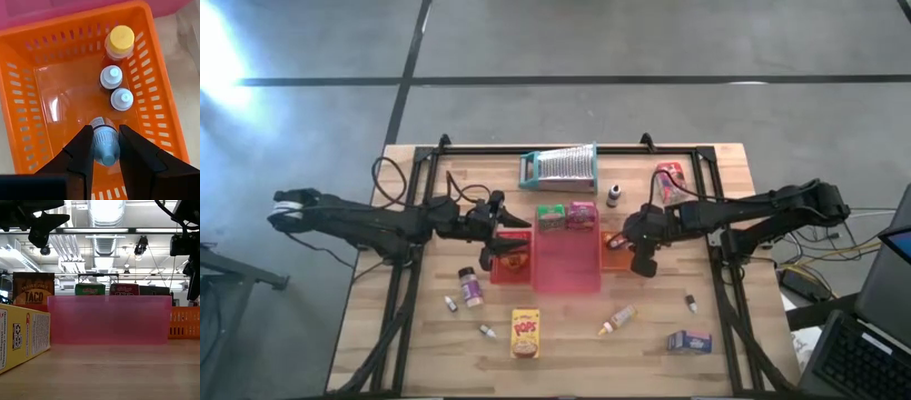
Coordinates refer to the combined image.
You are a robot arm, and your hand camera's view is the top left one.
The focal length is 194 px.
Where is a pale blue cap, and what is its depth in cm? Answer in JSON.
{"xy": [105, 146], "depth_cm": 9.3}
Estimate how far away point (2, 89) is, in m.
0.127
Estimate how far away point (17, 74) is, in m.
0.149
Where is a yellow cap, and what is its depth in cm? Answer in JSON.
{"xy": [120, 39], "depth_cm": 12.2}
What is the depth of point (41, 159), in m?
0.158
